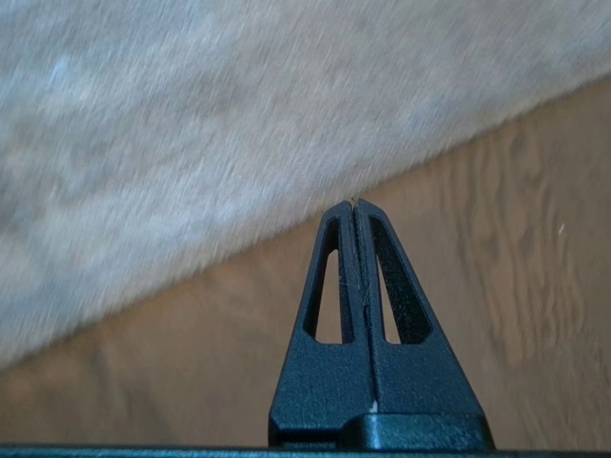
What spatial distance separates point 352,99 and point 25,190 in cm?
31.0

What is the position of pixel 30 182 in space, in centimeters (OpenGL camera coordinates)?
(-24.6, 4.2, -37.5)

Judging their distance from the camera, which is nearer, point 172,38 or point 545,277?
point 172,38

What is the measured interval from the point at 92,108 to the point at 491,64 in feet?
1.247

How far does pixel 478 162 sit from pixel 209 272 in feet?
0.989

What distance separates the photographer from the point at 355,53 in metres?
0.384

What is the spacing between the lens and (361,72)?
1.273 feet

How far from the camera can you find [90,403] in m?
0.433

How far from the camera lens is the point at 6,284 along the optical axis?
0.390 m

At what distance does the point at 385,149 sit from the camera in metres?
0.406

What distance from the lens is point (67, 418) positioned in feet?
1.424

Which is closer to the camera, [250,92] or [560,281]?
[250,92]

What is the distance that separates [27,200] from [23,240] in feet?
0.124

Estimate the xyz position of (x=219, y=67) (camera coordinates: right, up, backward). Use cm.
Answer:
(-7.8, 14.6, -37.3)

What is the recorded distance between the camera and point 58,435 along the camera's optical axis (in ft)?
1.427

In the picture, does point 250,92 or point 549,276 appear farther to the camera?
point 549,276

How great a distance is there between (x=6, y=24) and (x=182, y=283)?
0.873ft

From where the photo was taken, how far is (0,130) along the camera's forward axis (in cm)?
36.4

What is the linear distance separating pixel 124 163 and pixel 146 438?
0.292 meters

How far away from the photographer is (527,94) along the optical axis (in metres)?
0.414

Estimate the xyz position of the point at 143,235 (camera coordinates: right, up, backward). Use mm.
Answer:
(-154, -6, -395)
